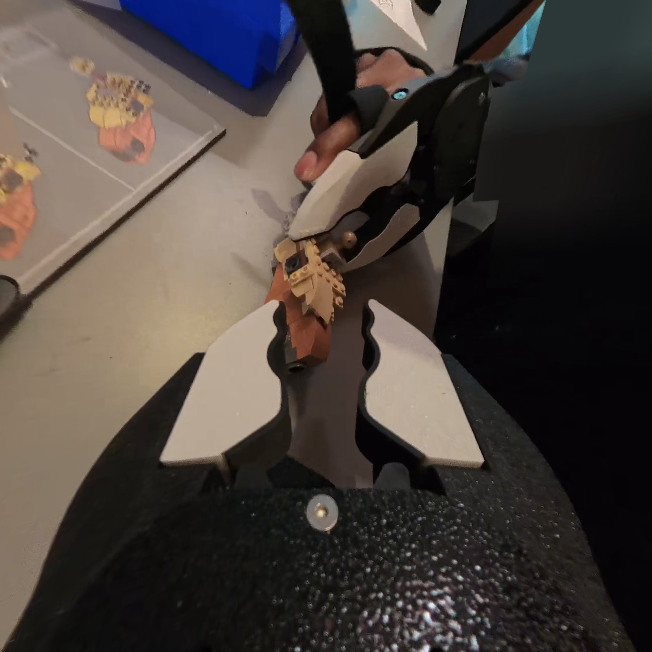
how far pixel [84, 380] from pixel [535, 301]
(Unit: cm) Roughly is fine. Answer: 32 cm
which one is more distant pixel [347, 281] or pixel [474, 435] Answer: pixel [347, 281]
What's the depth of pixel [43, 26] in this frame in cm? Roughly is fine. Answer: 18 cm
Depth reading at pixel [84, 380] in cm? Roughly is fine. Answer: 14 cm
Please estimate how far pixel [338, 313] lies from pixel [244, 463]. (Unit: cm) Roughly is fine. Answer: 16 cm
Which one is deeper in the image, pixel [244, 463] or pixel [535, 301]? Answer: pixel [535, 301]
